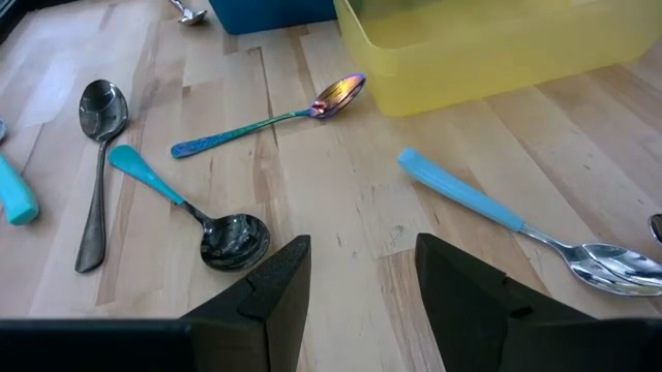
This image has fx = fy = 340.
1. Compute the depth of the teal-handled dark spoon @ (191, 212) in camera coordinates. In millimetres, please. Reply in plain English.
Looking through the camera, the teal-handled dark spoon @ (191, 212) is about 238 millimetres away.
2. Q: distance between the blue-handled spoon @ (517, 222) and the iridescent spoon @ (335, 96) (millimetres)? Reply in plain English.
The distance of the blue-handled spoon @ (517, 222) from the iridescent spoon @ (335, 96) is about 167 millimetres.
3. I want the one farther from the camera, the blue-handled spoon @ (517, 222) or the iridescent spoon @ (335, 96). Reply in plain English.
Depth comparison of the blue-handled spoon @ (517, 222) and the iridescent spoon @ (335, 96): the farther is the iridescent spoon.
